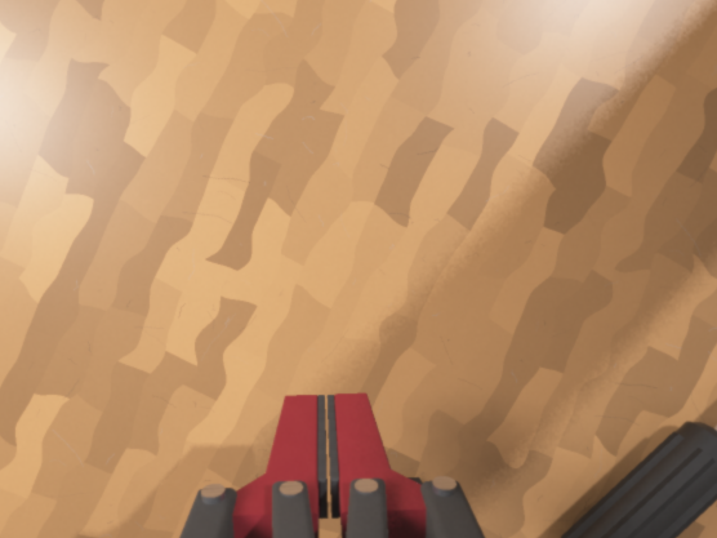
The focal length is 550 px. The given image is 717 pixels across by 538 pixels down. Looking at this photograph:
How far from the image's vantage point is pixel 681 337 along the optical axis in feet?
0.751

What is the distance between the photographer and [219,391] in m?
0.211

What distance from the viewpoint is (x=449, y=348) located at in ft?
0.721

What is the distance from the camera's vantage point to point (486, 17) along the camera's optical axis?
214 millimetres

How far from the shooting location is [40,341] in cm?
20.4

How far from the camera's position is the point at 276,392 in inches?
8.41

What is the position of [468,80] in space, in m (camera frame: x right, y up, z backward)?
(0.041, 0.071, -0.215)

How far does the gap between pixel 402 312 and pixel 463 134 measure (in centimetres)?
7.2

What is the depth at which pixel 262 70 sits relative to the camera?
8.15 inches

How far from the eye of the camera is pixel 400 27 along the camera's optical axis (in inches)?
8.32

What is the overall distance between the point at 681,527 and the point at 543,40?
0.187 metres

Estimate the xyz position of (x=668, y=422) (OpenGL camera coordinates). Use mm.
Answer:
(126, -63, -230)

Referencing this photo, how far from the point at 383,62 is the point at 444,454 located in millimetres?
154

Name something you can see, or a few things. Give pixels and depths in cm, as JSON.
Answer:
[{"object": "screwdriver", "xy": [666, 493], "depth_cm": 20.6}]

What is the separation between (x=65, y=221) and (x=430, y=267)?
0.459 feet
